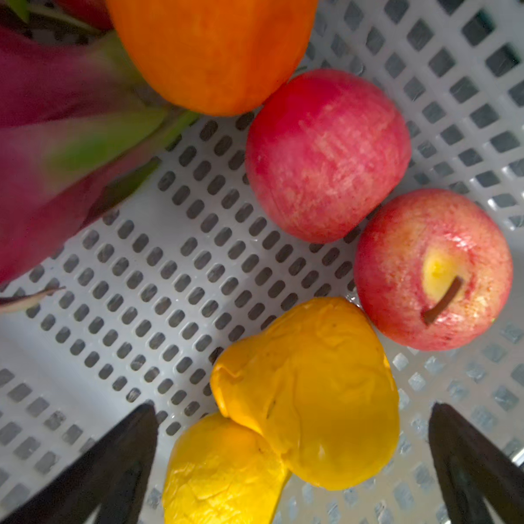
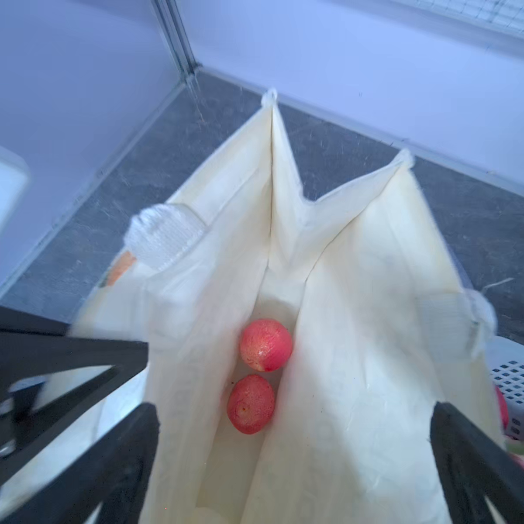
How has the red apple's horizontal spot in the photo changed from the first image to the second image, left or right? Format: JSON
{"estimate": "left"}

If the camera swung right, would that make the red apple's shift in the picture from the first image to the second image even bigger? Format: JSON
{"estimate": "yes"}

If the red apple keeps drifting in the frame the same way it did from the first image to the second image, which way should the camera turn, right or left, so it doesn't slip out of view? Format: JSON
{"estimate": "left"}

